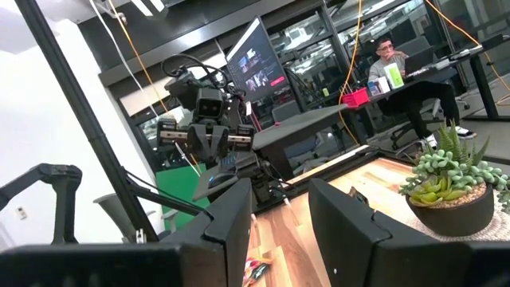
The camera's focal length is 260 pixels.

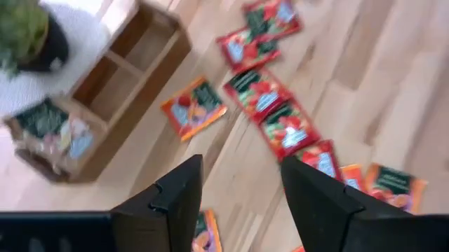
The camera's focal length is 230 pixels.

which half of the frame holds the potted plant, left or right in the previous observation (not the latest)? Right
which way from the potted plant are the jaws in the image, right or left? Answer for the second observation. Right
